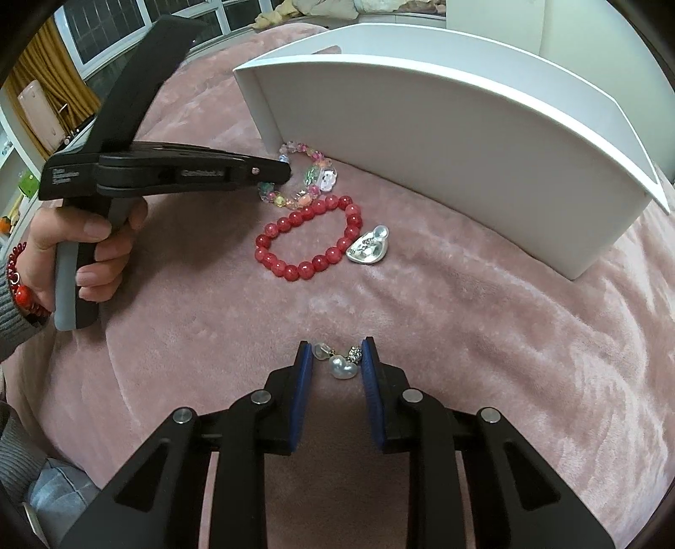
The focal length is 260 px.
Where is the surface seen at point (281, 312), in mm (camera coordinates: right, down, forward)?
(-31, 18, 144)

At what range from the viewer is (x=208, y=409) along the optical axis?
4.69 inches

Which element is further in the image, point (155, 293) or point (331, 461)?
point (155, 293)

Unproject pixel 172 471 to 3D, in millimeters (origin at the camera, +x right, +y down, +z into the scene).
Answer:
(-40, 46, 40)

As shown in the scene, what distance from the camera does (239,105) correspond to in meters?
0.27

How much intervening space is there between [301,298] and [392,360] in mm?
61

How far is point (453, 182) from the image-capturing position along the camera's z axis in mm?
138

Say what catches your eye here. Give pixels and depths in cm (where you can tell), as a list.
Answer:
- pink blanket (485, 338): 11.2 cm
- pearl earring (342, 365): 11.8 cm
- red bracelet (308, 241)

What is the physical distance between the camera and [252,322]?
143mm

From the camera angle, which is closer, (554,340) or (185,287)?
(554,340)

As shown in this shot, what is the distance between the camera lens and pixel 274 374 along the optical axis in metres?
0.09

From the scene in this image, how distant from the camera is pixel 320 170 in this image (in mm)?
191

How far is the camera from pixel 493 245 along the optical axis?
0.446 feet

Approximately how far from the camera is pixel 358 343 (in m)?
0.13

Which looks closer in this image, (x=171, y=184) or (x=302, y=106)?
(x=171, y=184)

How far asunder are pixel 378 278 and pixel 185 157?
11.9 cm

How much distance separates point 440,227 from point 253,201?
5.39 inches

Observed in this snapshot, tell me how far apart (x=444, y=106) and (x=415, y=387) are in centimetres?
13.5
